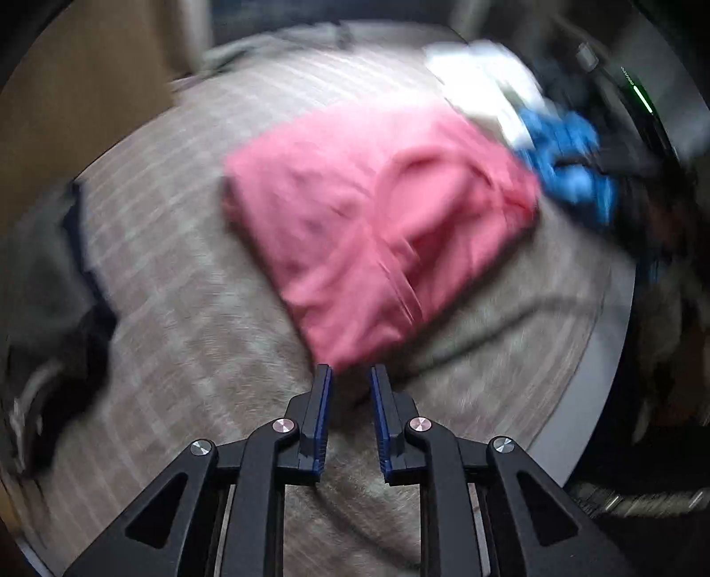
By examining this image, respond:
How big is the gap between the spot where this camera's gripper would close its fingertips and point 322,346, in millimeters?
24

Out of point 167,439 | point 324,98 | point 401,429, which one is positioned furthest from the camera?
point 324,98

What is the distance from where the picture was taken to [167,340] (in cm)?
17.1

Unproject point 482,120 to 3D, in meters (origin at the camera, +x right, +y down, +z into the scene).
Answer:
(0.193, -0.263, 0.303)

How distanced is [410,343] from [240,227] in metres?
0.164

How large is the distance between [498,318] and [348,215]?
0.153 meters

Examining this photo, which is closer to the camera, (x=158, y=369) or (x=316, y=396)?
(x=316, y=396)

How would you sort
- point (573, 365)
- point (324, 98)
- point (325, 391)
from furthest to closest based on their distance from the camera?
point (324, 98) → point (573, 365) → point (325, 391)

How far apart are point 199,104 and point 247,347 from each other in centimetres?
35.5

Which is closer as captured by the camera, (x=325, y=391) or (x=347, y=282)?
(x=325, y=391)

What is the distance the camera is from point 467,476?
6.3cm

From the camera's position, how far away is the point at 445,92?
34.5 centimetres

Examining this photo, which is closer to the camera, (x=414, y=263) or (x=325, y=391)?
(x=325, y=391)

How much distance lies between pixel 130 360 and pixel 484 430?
28.6cm

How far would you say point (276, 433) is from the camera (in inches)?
2.83

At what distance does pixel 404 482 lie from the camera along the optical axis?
6.6cm

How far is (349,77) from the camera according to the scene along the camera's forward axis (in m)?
0.321

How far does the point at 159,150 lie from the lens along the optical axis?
23.2 cm

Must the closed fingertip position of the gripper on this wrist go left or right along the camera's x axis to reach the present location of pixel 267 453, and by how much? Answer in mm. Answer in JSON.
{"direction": "left", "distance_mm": 23}

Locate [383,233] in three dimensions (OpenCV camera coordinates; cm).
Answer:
(1.9, -4.0, 16.2)

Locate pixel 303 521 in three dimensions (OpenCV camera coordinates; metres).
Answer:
(-0.033, 0.154, 0.142)

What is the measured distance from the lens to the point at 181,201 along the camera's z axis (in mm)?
211

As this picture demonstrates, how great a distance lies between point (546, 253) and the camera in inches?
9.73

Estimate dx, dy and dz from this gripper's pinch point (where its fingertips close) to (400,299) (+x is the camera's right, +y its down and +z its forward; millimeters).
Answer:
(28, -35, 22)

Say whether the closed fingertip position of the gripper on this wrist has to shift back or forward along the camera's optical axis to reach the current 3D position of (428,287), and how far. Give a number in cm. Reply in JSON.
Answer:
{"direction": "forward", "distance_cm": 4.2}

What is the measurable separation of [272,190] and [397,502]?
241 millimetres

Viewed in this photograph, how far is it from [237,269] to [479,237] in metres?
0.190
